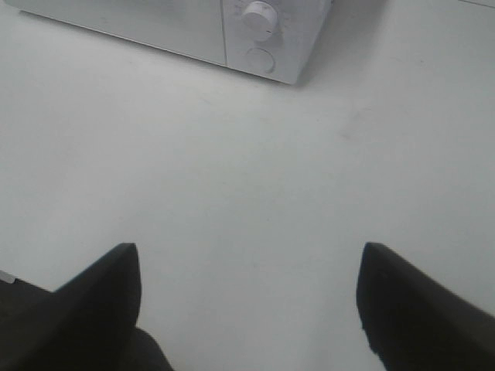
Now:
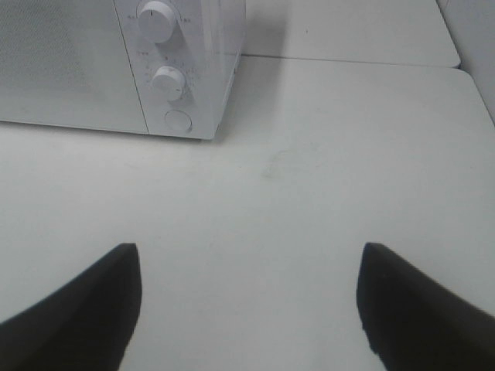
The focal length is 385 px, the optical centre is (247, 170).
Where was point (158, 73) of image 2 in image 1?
[250, 8]
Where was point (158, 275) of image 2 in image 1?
[221, 225]
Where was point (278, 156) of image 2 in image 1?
[361, 115]
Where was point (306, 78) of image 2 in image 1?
[413, 18]
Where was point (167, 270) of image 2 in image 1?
[230, 221]
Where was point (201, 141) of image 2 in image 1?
[280, 83]
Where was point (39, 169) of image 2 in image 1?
[116, 88]
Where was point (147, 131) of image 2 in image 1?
[226, 63]
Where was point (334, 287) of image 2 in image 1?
hidden
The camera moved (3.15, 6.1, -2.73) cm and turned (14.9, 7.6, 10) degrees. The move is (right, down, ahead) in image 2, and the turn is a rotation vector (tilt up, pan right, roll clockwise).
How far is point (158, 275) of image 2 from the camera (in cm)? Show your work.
Same point in image 1: (221, 225)
Lens distortion: small
With the camera's turn undone = (221, 225) rotated by (-14.9, -7.6, -10) degrees = (185, 344)
Parallax in y = 344 − 275 = 69 px
Pixels from centre = 344 − 170 = 174 px
Depth = (focal length × move down − pixels from centre × move ahead) ÷ parallax = (385 × 6.1 − 174 × (-2.73)) ÷ 69 = (2348.5 − (-475.02)) ÷ 69 = 2823.52 ÷ 69 = 40.9 cm
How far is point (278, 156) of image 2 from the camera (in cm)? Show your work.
Same point in image 1: (361, 115)
Lens distortion: small
With the camera's turn undone = (361, 115) rotated by (-14.9, -7.6, -10) degrees = (304, 202)
Parallax in y = 202 − 156 = 46 px
Pixels from centre = 202 − 170 = 32 px
Depth = (focal length × move down − pixels from centre × move ahead) ÷ parallax = (385 × 6.1 − 32 × (-2.73)) ÷ 46 = (2348.5 − (-87.36)) ÷ 46 = 2435.86 ÷ 46 = 53.0 cm
